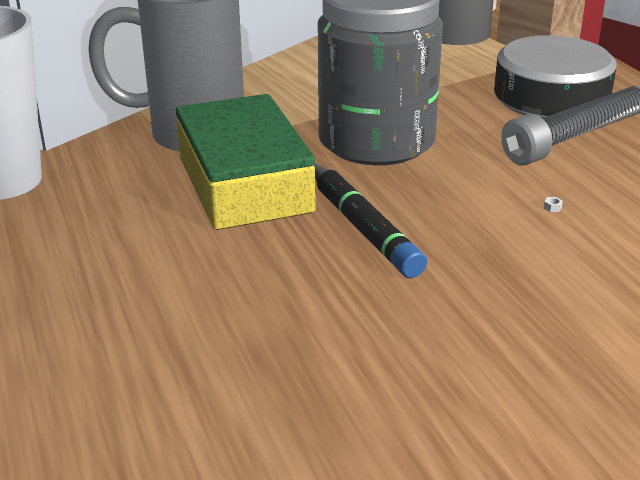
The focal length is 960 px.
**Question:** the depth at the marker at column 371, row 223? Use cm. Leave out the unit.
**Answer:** 53.8

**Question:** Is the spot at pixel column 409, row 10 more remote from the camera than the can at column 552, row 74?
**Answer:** nope

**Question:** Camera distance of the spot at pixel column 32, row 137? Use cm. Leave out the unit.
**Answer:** 58.7

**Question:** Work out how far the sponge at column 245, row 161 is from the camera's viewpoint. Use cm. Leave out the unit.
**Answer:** 55.0

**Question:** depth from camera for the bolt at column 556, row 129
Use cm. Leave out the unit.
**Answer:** 62.4

